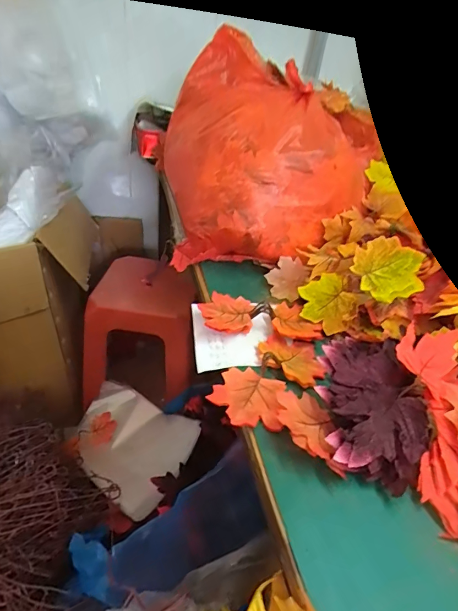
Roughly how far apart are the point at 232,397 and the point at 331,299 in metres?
0.224

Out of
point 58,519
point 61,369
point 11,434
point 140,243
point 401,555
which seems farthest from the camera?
point 140,243

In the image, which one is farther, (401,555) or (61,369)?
(61,369)

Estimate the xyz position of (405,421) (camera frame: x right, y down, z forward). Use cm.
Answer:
(18.1, 11.9, 41.5)

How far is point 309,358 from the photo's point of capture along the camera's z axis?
544 mm

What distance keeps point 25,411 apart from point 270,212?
3.161 ft

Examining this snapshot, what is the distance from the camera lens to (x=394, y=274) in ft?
1.842

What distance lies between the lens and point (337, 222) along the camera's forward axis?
0.715 metres

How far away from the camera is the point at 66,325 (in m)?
1.103

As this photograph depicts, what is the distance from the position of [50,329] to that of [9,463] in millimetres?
331

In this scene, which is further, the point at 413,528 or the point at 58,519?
the point at 58,519

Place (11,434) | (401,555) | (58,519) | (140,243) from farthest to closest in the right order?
(140,243)
(11,434)
(58,519)
(401,555)

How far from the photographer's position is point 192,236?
711 millimetres

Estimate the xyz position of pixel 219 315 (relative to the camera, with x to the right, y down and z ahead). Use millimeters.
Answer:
(-14, 15, 585)

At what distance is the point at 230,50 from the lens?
2.582ft

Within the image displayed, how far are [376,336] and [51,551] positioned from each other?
773 mm

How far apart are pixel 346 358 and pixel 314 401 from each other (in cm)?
6.5

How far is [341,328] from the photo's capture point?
1.895 feet

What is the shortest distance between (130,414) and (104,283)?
0.370m

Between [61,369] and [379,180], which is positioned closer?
[379,180]

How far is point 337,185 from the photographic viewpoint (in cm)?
69.1

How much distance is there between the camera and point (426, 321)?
561mm

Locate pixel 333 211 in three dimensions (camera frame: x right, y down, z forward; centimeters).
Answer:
(18.2, -16.4, 70.8)
